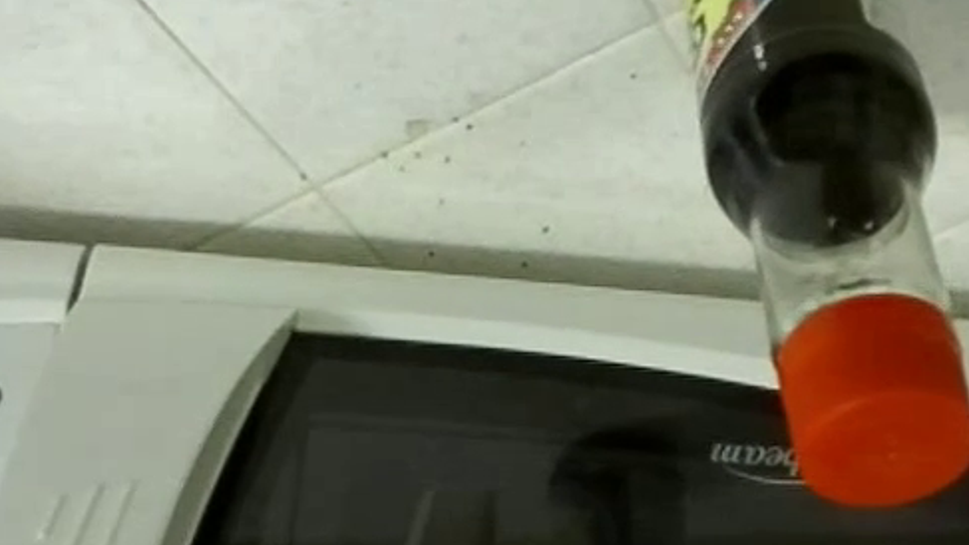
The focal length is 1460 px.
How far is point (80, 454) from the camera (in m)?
0.33
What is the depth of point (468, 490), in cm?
38.0
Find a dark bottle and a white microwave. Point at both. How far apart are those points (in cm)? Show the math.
Dark bottle: pixel (820, 138), depth ≈ 27.5 cm
White microwave: pixel (60, 466), depth ≈ 32.2 cm
Gap in the image plane ≈ 17.3 cm
Depth gap = 32.2 - 27.5 = 4.7 cm
Total distance = √(gap in the image plane² + depth gap²) = √(17.3² + 4.7²) = 17.9 cm
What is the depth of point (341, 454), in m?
0.38
